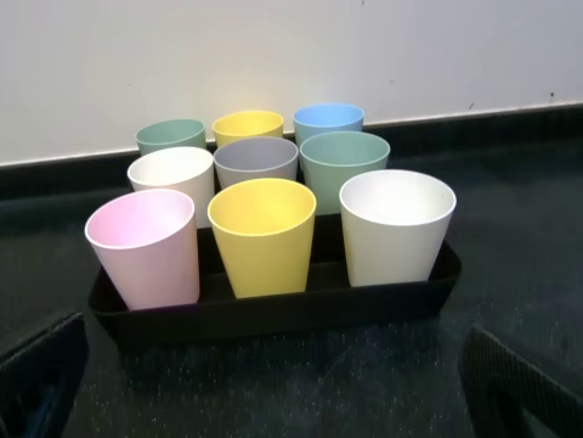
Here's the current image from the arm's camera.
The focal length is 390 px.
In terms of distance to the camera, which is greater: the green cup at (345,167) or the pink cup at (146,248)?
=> the green cup
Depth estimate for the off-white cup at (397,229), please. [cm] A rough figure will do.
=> around 25 cm
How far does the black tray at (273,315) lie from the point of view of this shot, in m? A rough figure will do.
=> around 0.27 m
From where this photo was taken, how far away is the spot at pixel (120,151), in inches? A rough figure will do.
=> around 19 in
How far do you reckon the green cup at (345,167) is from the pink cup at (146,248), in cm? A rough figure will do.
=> around 16 cm
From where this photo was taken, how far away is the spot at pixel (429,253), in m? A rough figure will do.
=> around 0.27 m
